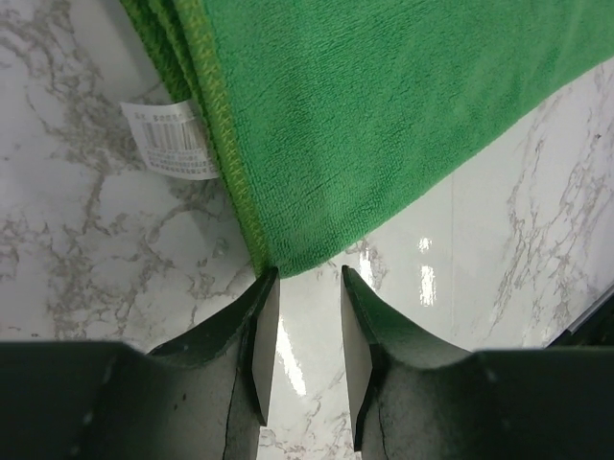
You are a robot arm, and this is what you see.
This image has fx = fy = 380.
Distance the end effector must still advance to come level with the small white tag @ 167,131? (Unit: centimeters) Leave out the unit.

0.5

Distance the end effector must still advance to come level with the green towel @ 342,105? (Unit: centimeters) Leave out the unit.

3.5

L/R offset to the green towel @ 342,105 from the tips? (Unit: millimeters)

right 12

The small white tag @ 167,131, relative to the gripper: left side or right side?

left

